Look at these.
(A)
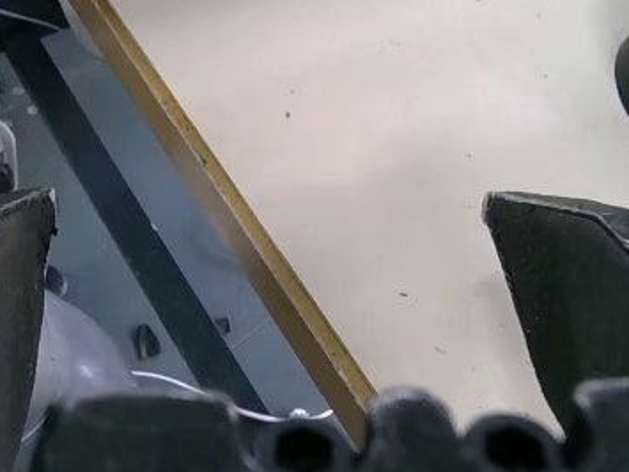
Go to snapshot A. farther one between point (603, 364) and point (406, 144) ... point (406, 144)
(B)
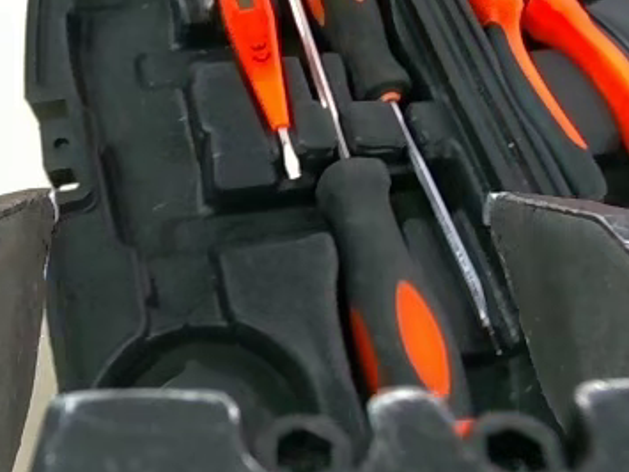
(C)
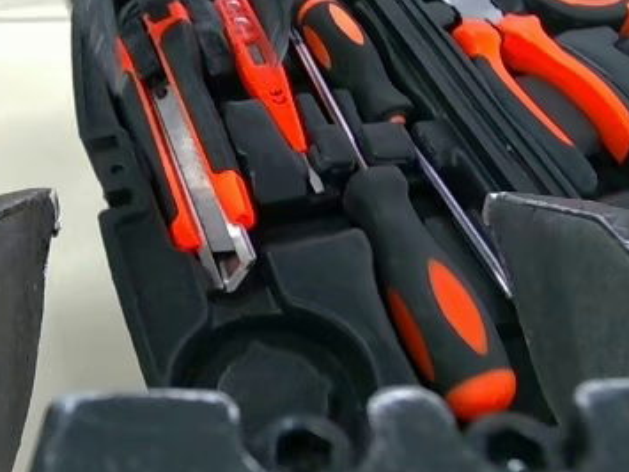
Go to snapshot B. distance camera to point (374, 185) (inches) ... 8.4
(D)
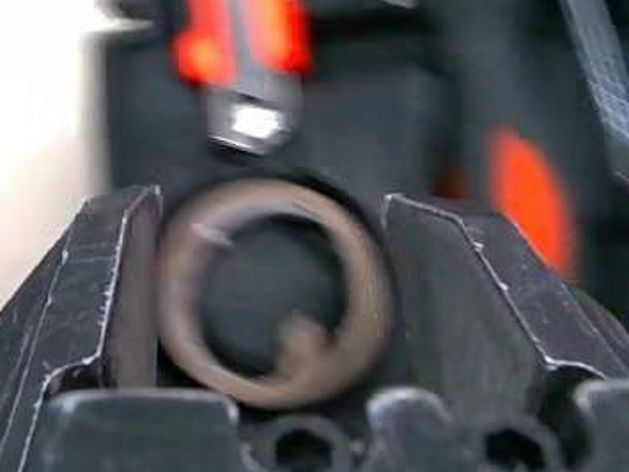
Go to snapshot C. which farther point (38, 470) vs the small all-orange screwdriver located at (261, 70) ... small all-orange screwdriver located at (261, 70)
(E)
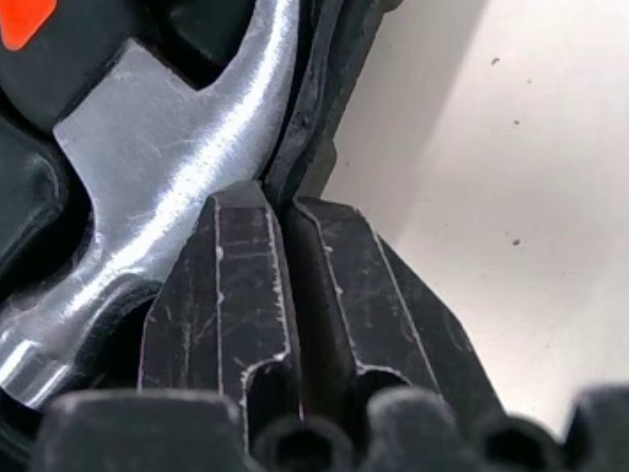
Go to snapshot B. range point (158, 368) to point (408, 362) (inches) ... 2.6
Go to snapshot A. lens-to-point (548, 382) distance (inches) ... 3.6
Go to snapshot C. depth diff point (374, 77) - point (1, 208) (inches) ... 8.1
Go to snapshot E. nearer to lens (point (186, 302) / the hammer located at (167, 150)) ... point (186, 302)
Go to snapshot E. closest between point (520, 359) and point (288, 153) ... point (288, 153)
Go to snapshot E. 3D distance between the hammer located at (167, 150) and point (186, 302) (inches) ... 1.6
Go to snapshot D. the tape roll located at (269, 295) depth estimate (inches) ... 6.4
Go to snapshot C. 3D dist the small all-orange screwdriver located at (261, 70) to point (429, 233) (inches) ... 3.7
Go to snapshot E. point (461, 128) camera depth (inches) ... 5.3
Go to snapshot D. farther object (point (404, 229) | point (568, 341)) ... point (404, 229)
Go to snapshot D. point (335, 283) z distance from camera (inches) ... 6.4
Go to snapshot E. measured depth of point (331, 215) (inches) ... 3.8
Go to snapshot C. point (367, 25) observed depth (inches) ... 12.4
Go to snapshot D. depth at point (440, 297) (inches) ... 3.6
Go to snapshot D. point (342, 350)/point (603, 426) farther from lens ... point (342, 350)
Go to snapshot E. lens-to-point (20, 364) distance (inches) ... 4.5
